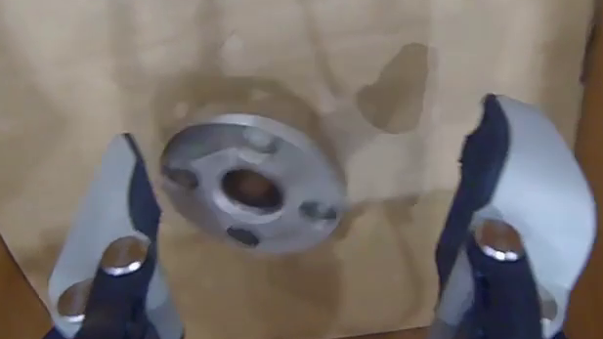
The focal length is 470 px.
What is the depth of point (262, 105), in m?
0.151
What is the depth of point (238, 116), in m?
0.141
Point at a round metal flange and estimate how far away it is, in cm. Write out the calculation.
Position in the image: (250, 191)
Endpoints: (164, 149), (343, 213)
Size in pixels = sqrt((343 - 164)**2 + (213 - 149)**2) = 190 px
True size ~ 6.1 cm
Distance = focal length * true size / size in pixels = 470 * 6.1 / 190 = 15.1 cm
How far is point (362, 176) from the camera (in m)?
0.166
